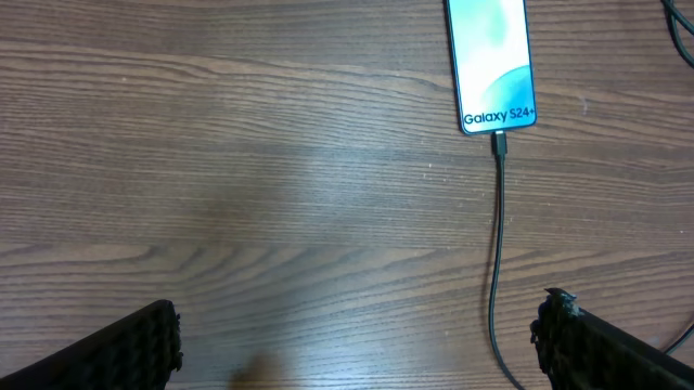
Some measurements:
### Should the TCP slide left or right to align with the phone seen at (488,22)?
Right, I think.

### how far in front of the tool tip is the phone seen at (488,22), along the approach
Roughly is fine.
Roughly 29 centimeters ahead of the tips.

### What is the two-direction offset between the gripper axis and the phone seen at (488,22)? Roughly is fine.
You'd move 13 centimeters right and 7 centimeters up.

